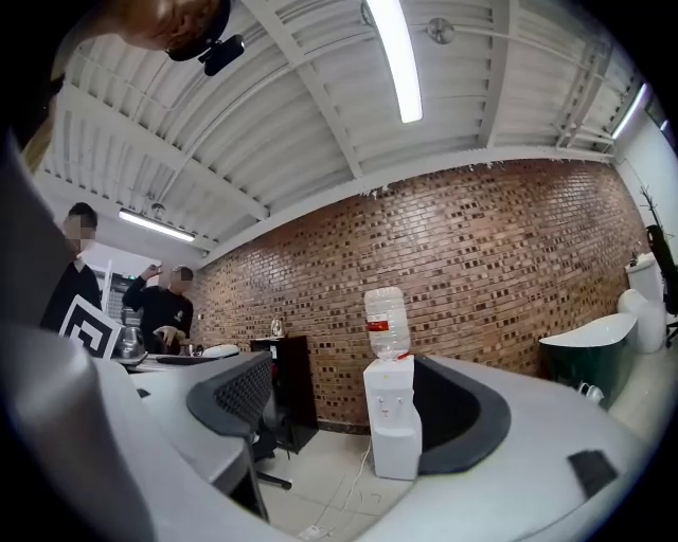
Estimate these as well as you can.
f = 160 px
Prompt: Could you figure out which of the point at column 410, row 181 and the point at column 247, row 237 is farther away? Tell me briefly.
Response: It would be the point at column 247, row 237.

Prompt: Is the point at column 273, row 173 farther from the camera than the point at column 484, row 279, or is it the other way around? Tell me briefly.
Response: That's the point at column 273, row 173.

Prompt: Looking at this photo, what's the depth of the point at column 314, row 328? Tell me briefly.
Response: Maybe 156 centimeters.

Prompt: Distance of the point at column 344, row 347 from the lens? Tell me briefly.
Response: I'd say 141 centimeters.

